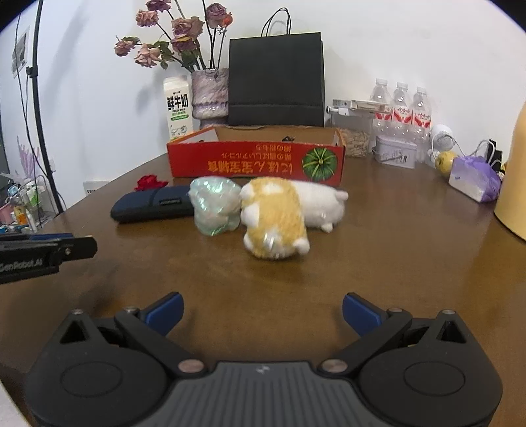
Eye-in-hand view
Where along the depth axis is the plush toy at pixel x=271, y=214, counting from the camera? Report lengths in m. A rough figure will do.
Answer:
0.21 meters.
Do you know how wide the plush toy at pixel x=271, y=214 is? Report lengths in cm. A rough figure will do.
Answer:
5 centimeters.
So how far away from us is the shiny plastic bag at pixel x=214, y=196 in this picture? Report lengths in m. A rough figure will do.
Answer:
0.25 meters.
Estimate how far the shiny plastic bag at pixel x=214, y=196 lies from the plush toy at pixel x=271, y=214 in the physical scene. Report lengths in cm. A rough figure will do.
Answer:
8 centimeters.
